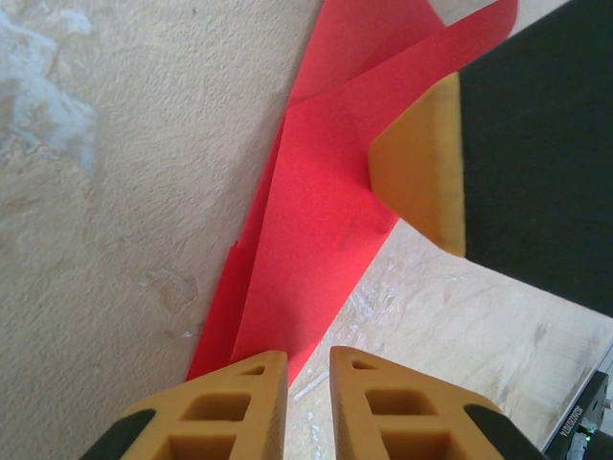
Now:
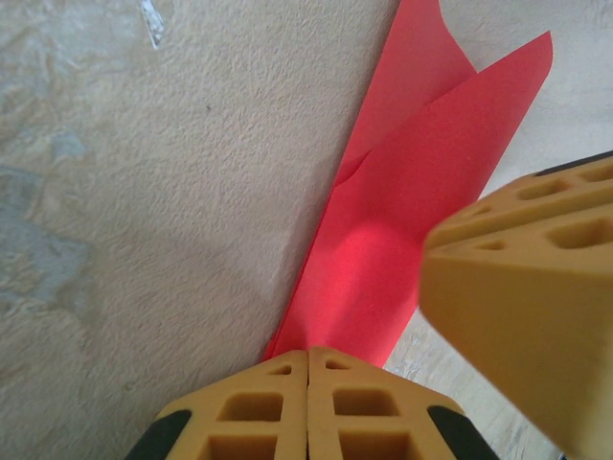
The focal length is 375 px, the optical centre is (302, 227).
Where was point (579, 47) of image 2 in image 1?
hidden
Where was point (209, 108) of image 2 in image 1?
[194, 12]
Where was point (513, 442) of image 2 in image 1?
[500, 399]
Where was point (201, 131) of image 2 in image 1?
[188, 30]
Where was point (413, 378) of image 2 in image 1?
[389, 303]
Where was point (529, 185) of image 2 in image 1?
moved
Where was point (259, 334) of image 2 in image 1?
[239, 221]
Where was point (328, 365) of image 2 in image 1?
on the gripper
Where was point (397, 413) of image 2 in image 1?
on the gripper
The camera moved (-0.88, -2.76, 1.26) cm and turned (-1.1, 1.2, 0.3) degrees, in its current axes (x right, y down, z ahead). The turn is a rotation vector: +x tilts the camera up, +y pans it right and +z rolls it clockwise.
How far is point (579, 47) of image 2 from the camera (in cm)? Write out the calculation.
Match in image 1: hidden, so can't triangulate
Depth by eye ≈ 18.8 cm
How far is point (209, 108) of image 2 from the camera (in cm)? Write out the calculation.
Match in image 1: (194, 12)
Lens distortion: small
Without the rotation = (194, 12) rotated by (1.1, -1.2, -0.3) degrees = (183, 2)
Shift in y = 2 − 108 = -106 px
Pixels from centre = 2 − 227 = -225 px
Depth = (focal length × move down − pixels from centre × move ahead) / shift = (375 × (-2.76) − (-225) × 1.26) / (-106) = (-1035 − (-283.5)) / (-106) = -751.5 / (-106) = 7.1 cm
